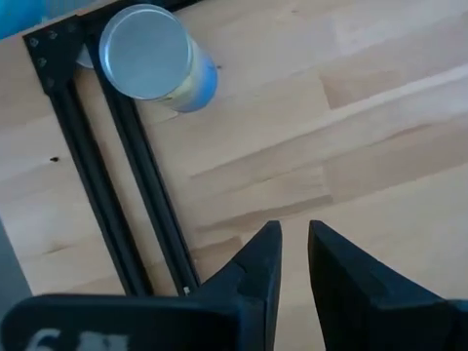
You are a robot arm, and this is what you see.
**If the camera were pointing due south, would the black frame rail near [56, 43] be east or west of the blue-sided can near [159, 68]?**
East

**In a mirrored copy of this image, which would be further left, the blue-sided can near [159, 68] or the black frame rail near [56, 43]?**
The blue-sided can

